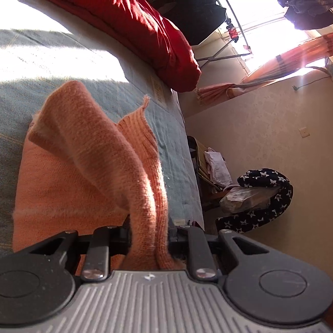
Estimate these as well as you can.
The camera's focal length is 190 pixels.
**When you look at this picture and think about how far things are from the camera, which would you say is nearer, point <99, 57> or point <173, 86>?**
point <99, 57>

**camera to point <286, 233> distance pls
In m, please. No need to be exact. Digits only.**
1.28

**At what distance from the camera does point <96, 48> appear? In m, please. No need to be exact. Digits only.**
0.46

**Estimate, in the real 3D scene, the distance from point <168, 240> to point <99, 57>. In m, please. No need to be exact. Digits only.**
0.55

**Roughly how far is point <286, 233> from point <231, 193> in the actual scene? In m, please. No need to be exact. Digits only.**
0.74

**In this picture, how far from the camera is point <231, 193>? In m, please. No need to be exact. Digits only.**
1.11

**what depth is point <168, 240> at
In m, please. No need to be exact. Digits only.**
0.10

